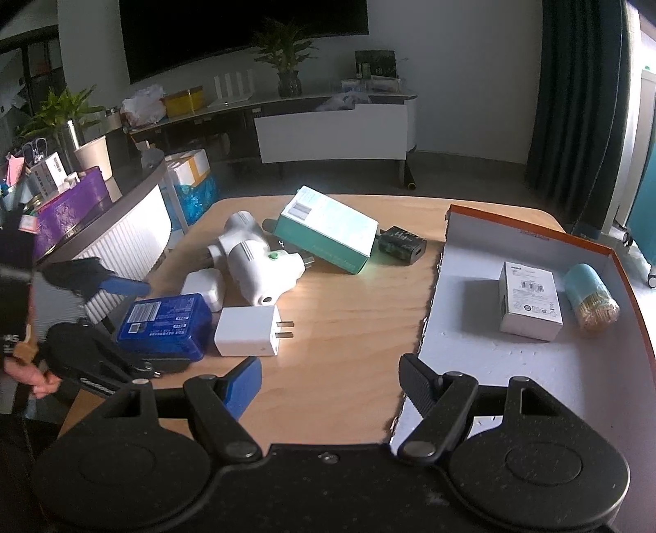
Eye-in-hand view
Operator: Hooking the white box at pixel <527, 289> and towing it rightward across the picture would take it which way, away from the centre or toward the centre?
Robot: away from the centre
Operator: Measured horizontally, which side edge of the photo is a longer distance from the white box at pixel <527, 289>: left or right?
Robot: left
